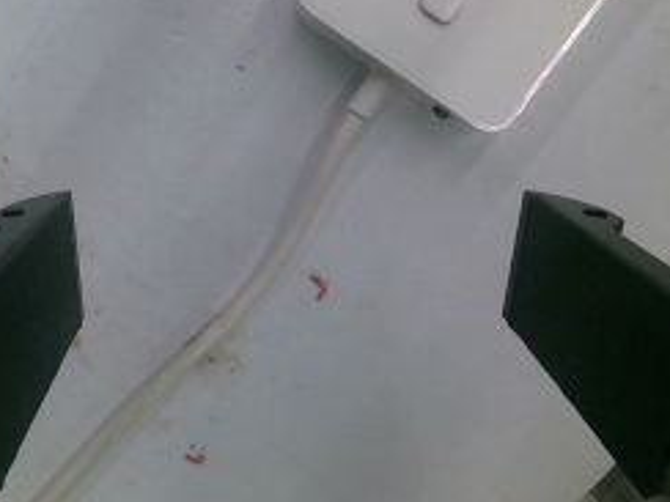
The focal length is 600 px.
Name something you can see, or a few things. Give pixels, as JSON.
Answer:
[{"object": "cord", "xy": [237, 305]}]

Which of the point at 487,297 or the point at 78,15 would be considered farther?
the point at 487,297

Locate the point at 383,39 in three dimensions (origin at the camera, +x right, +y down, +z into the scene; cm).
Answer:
(1.5, -7.0, 19.9)

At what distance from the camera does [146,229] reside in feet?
0.780

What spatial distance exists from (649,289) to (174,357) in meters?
0.203

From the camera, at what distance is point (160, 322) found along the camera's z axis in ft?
0.810

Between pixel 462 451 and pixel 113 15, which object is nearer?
pixel 113 15

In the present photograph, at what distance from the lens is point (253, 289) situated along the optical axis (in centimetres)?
24.5

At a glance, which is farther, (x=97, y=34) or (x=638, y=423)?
(x=97, y=34)

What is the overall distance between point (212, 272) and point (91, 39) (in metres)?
0.105

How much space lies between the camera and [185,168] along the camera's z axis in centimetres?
23.3

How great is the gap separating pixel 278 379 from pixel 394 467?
63 mm

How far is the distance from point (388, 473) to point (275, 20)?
19.5 cm

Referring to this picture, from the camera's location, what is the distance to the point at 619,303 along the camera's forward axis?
89 millimetres

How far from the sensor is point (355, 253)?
0.245 m

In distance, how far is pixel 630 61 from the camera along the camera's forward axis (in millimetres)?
235

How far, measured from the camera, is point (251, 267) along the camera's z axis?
0.244 meters

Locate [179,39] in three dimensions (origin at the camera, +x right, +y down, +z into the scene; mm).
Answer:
(-60, -82, 222)
